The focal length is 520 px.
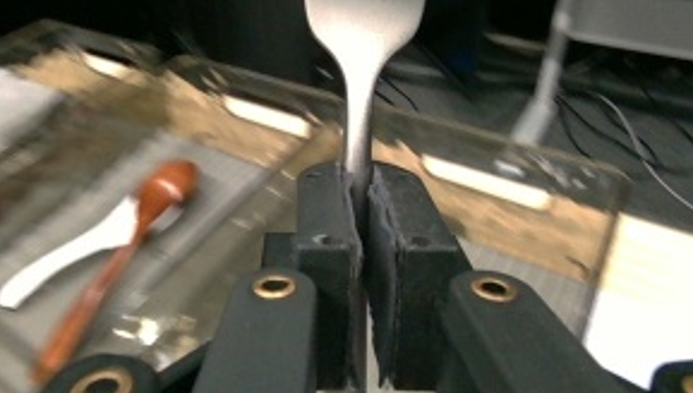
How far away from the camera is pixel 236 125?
431mm

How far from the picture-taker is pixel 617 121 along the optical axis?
1546 mm

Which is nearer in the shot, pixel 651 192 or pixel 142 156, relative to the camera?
pixel 142 156

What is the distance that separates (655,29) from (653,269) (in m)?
1.27

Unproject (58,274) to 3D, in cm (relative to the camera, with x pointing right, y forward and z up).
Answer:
(-19.5, 33.9, -5.3)

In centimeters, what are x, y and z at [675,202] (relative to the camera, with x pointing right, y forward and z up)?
(77.5, 130.4, -1.2)

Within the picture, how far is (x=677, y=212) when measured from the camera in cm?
128.2

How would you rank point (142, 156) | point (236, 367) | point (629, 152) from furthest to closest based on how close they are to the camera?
point (629, 152) → point (142, 156) → point (236, 367)

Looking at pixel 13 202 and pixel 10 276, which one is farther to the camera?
pixel 13 202

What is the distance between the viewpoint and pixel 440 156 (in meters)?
0.35

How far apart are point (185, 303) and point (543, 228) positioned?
0.23 m

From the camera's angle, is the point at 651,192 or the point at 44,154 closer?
the point at 44,154

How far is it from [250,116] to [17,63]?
0.862 ft

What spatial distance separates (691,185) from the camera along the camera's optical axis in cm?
134.4

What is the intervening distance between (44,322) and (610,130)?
5.067 ft

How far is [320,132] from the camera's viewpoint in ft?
1.27

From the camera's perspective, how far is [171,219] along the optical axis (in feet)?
1.24

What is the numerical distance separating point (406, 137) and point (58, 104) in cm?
36.8

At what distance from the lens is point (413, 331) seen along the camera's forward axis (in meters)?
0.08

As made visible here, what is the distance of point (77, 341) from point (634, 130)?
1567 mm

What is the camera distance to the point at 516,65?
1814 millimetres

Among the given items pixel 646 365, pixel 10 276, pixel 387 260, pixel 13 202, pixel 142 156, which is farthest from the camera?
pixel 142 156

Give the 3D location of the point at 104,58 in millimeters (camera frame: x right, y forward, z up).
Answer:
(-239, 486, 136)
